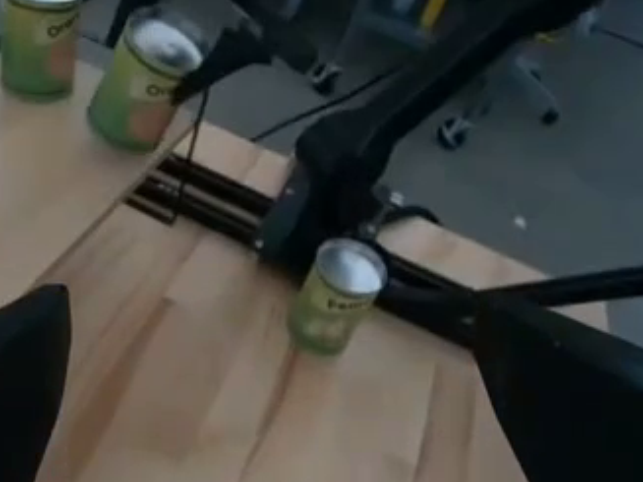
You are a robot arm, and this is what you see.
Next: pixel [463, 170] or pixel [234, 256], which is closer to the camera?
pixel [234, 256]
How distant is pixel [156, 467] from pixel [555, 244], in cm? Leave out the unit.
219.5
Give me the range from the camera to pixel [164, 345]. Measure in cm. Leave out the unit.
58.4
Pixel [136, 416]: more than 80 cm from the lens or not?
No.
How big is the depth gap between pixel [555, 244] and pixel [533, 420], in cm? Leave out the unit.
236.6
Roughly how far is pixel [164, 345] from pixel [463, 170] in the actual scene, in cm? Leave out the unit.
220.9
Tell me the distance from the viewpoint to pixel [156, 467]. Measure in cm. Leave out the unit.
50.3
